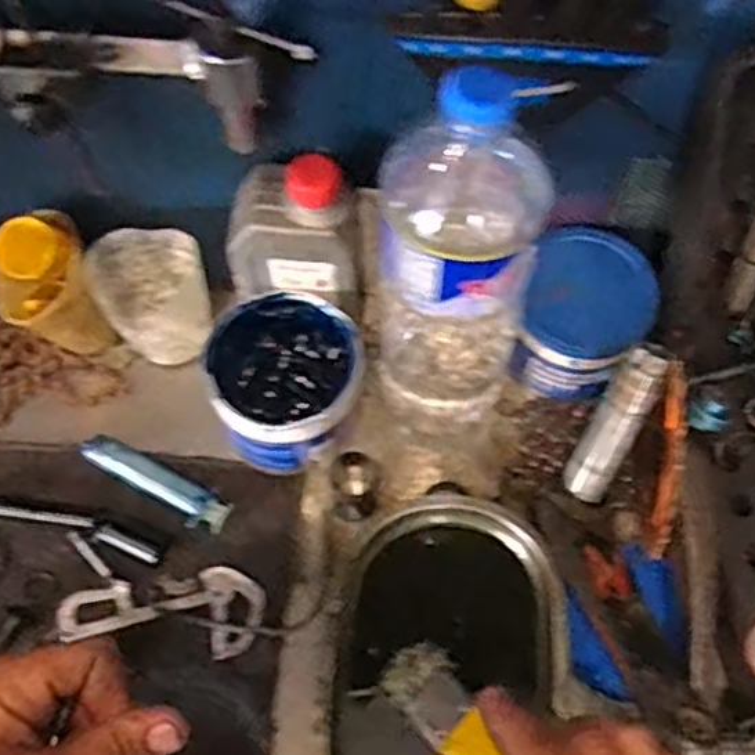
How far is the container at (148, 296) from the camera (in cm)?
61.4
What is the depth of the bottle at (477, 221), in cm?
51.7
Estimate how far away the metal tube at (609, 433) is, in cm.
56.3
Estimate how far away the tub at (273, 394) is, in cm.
59.3
